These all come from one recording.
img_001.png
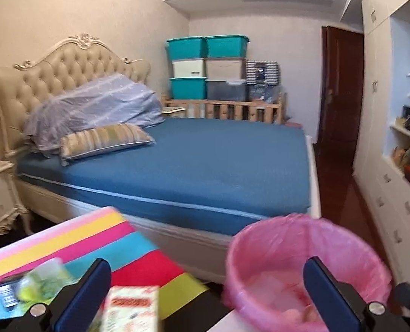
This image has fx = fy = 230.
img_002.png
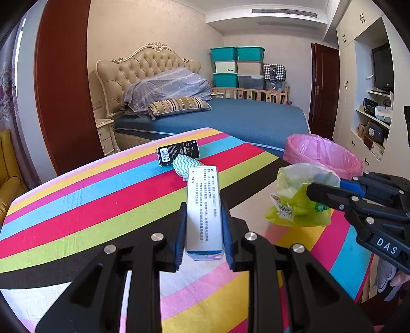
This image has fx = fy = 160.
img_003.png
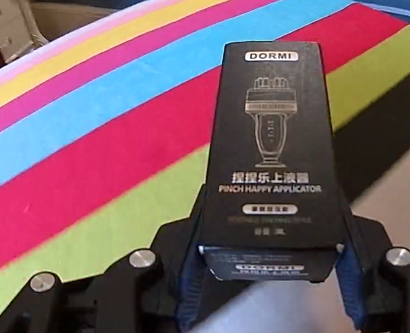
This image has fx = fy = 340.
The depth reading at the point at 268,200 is nine centimetres.
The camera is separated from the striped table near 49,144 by twenty-three centimetres.
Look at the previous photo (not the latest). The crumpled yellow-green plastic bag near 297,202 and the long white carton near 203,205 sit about nine centimetres from each other.
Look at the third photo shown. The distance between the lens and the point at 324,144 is ten centimetres.
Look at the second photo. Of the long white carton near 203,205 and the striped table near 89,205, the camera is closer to the long white carton.
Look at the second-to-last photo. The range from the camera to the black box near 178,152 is thirty-two centimetres.
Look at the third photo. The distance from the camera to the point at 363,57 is twenty-four centimetres.
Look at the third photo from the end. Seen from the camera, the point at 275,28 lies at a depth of three hundred thirty-three centimetres.
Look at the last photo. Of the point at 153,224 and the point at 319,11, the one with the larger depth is the point at 319,11.
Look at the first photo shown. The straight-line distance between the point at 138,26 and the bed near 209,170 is two hundred seventy-one centimetres.
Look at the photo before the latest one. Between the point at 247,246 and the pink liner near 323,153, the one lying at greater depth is the pink liner near 323,153.
